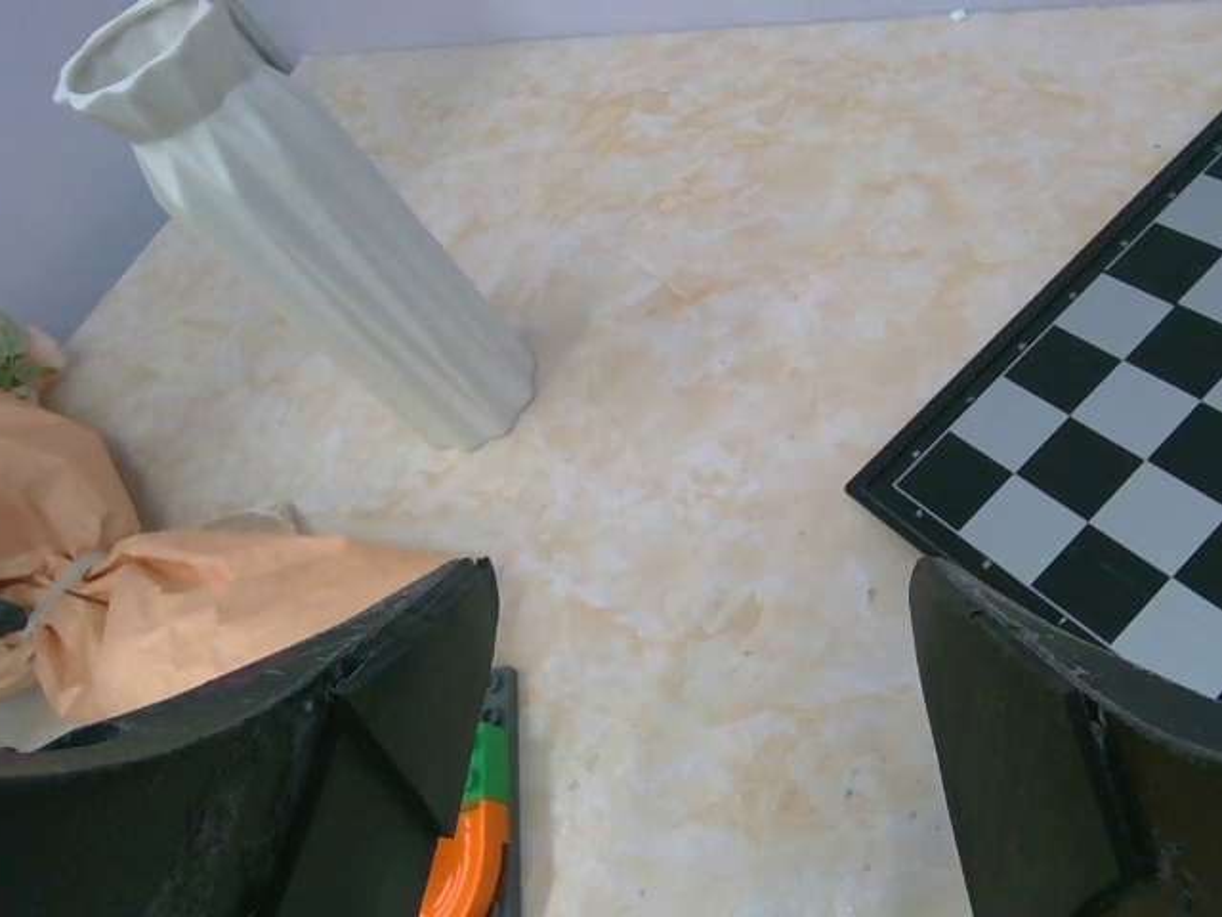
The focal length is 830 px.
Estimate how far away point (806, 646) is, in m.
0.358
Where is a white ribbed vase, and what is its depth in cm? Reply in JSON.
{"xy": [264, 180], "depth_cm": 32.8}
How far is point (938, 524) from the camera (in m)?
0.345
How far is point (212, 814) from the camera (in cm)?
6.6
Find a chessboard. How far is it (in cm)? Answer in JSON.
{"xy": [1215, 463], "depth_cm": 31.9}
